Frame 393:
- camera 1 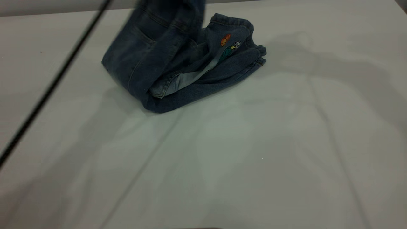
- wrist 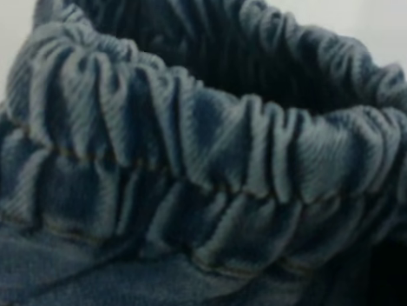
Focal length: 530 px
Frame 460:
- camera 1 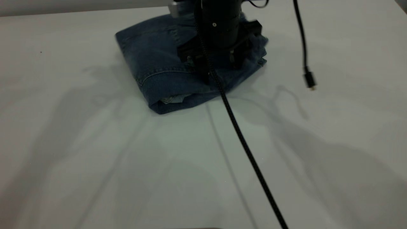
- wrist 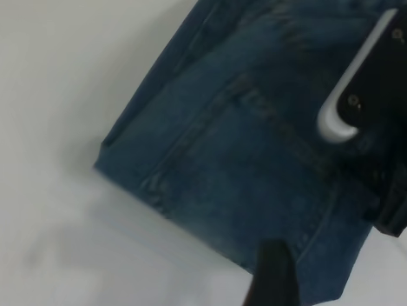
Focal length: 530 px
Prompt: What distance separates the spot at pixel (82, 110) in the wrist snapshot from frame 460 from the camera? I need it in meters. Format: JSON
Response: {"value_m": 0.406}

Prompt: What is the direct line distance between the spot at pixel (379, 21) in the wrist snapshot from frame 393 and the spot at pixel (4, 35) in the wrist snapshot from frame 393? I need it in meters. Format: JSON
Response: {"value_m": 0.222}

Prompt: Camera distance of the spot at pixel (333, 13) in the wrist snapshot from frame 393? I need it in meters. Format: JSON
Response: {"value_m": 0.330}

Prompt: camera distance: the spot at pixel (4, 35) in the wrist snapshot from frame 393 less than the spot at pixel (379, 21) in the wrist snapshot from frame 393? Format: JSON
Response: {"value": true}

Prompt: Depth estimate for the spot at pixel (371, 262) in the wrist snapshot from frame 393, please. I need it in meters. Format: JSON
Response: {"value_m": 0.115}

